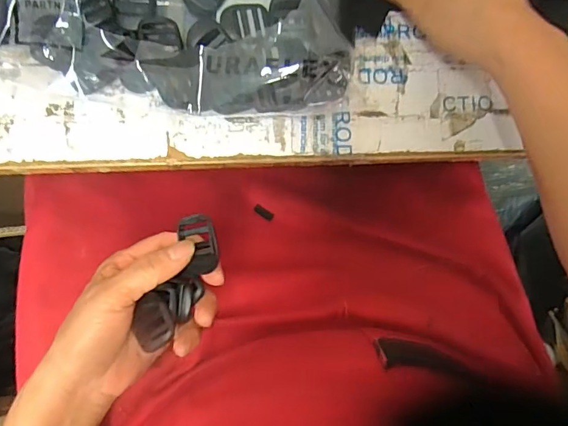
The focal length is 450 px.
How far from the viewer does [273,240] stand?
1.480ft

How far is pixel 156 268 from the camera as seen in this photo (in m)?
0.28

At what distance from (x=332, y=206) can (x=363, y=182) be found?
0.133 feet

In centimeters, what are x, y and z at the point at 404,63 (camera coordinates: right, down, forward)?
(9.8, -12.1, 37.0)

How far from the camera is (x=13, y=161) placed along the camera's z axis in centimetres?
32.7

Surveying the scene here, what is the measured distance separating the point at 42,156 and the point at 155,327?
0.507ft

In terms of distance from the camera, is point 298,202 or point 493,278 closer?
point 493,278

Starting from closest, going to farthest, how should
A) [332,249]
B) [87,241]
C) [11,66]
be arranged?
[11,66], [87,241], [332,249]

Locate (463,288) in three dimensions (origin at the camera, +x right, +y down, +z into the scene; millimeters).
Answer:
(151, 64, 387)

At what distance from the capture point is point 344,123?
36.0 cm

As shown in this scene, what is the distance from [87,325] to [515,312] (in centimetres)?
32.5

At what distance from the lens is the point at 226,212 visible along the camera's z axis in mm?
456

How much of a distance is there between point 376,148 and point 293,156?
0.07 m

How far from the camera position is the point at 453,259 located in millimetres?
408

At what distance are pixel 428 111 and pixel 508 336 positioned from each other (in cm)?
18.7

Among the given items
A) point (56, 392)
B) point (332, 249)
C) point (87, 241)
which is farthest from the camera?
point (332, 249)

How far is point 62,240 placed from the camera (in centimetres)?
37.5

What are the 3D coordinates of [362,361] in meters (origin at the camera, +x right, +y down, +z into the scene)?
(0.054, 0.103, 0.316)

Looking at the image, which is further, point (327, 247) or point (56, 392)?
point (327, 247)

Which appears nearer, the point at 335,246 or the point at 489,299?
the point at 489,299

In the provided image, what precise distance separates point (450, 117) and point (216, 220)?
0.23 meters

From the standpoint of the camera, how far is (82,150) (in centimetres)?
33.5

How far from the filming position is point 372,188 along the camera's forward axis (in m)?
0.47
